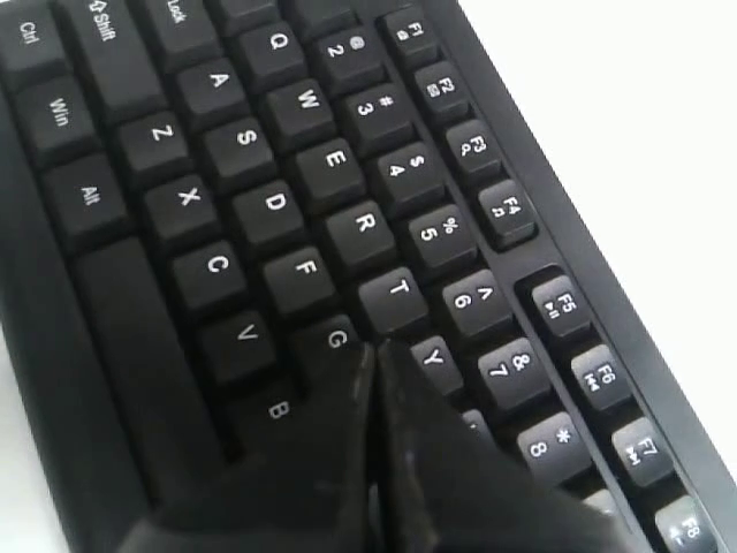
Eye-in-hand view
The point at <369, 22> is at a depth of 6.3 inches.
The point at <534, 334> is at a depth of 5.6 inches.
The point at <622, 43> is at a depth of 7.5 inches.
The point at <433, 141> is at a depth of 6.0 inches.
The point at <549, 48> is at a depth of 7.4 inches.
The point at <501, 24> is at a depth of 7.4 inches.
